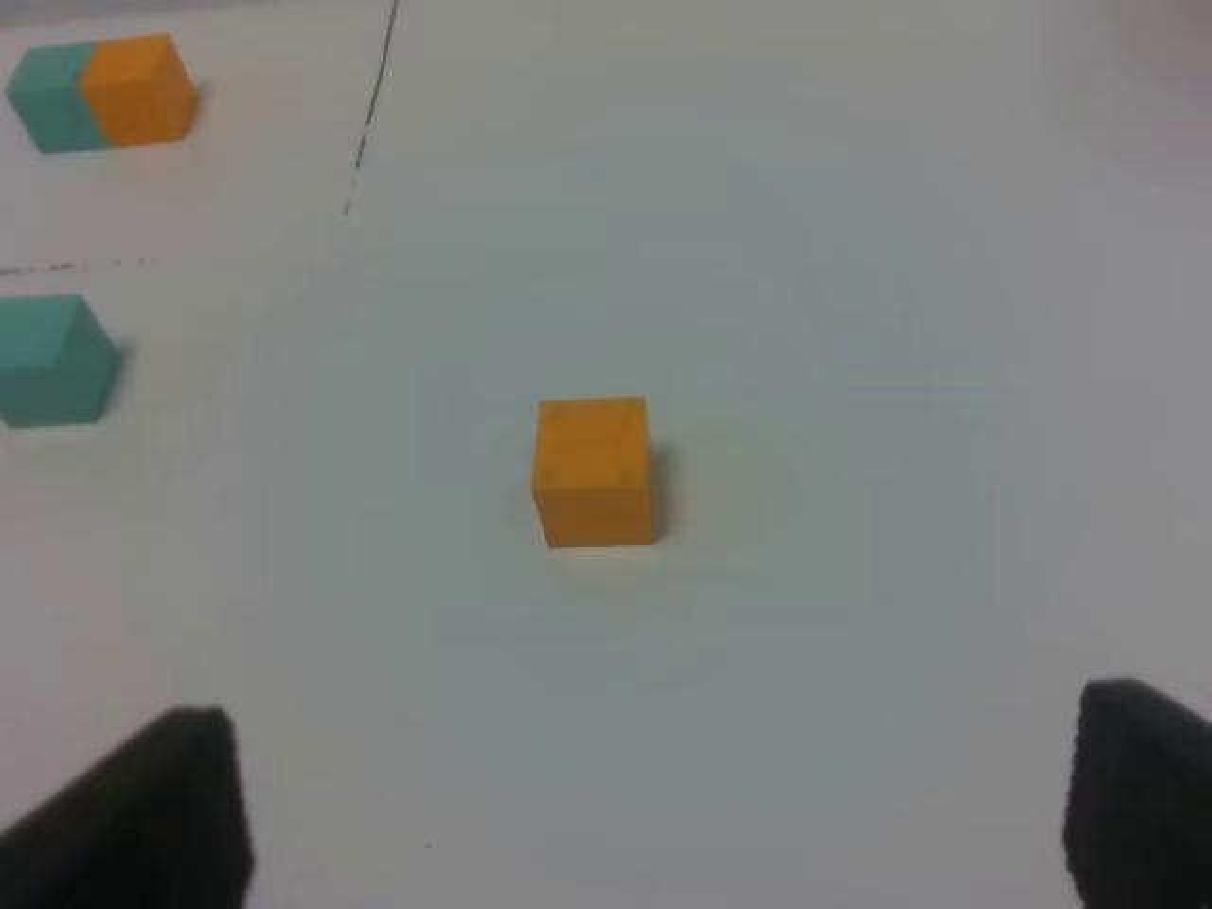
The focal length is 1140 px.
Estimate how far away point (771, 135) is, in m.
0.585
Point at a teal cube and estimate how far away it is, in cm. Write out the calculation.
Location: (55, 362)
Opposite edges: (60, 296), (60, 425)
Apparent size = 425 − 296 = 129 px
Real size ≈ 5.4 cm
Depth = focal length × real size ÷ apparent size = 1140 × 5.4 ÷ 129 = 47.7 cm
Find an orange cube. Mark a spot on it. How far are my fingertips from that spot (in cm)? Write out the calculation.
Where the fingertips would meet: pixel (646, 754), depth ≈ 12.0 cm
Orange cube: pixel (591, 472), depth ≈ 40.4 cm
Ahead = object depth − fingertip depth = 40.4 − 12.0 = 28.4 cm
Right of the fingertips ≈ -0.8 cm
Down from the fingertips ≈ -2.7 cm
Distance = √(ahead² + right² + down²) = √(28.4² + (-0.8)² + (-2.7)²) = 28.5 cm
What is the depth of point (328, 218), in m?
0.576
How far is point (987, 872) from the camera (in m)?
0.346
